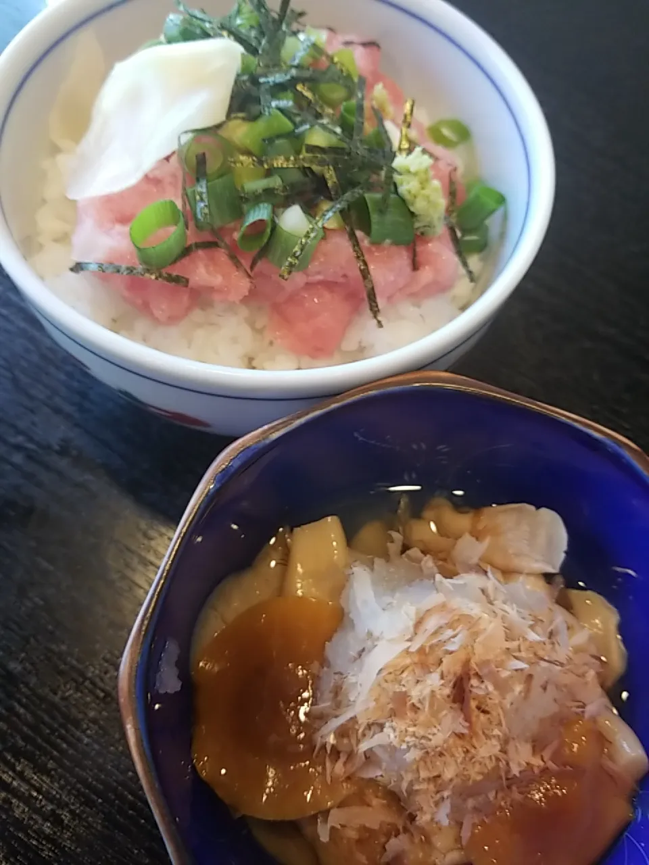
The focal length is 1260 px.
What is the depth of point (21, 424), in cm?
27.2
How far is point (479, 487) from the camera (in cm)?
25.9
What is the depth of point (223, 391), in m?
0.224
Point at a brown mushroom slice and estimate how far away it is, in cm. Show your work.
Pixel: (265, 709)
Edge pixels: (261, 818), (272, 599)
Span in pixels = sqrt((272 - 261)^2 + (818 - 599)^2) = 219 px
Physical span: about 4.0 cm
Distance from the camera = focal length * physical span / span in pixels = 1260 * 4.0 / 219 = 23.0 cm
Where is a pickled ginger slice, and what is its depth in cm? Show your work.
Pixel: (151, 111)
Edge pixels: (67, 189), (231, 40)
Span in pixels = sqrt((231 - 67)^2 + (189 - 40)^2) = 222 px
Physical span: about 4.3 cm
Distance from the camera = focal length * physical span / span in pixels = 1260 * 4.3 / 222 = 24.4 cm
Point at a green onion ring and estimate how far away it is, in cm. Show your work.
Pixel: (154, 225)
Edge pixels: (153, 268), (164, 200)
Span in pixels = sqrt((164 - 153)^2 + (268 - 200)^2) = 69 px
Physical span: about 1.3 cm
Distance from the camera = focal length * physical span / span in pixels = 1260 * 1.3 / 69 = 23.7 cm
